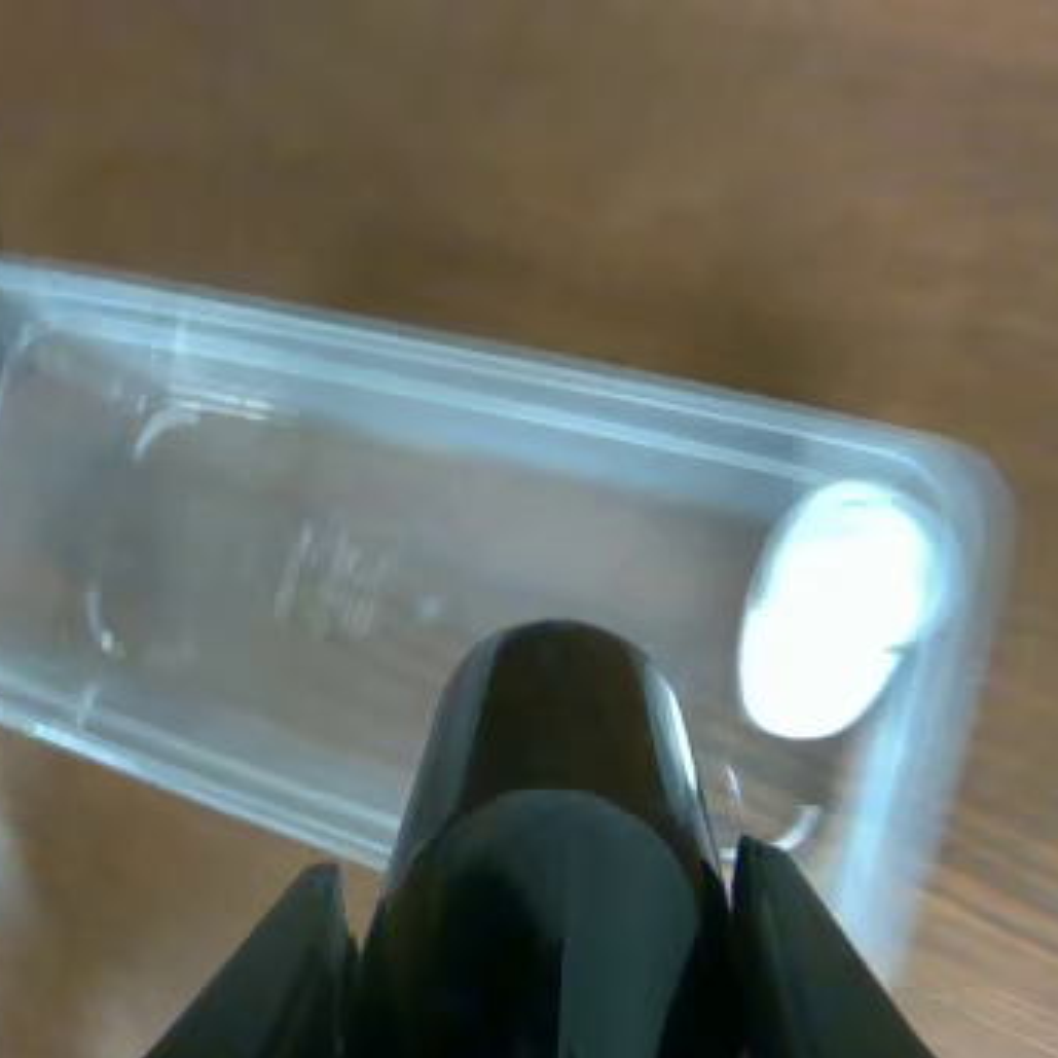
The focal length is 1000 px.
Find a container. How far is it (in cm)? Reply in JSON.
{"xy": [192, 550], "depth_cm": 39.1}
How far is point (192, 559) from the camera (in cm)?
39.0
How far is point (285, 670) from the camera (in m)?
0.371
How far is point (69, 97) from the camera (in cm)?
44.9
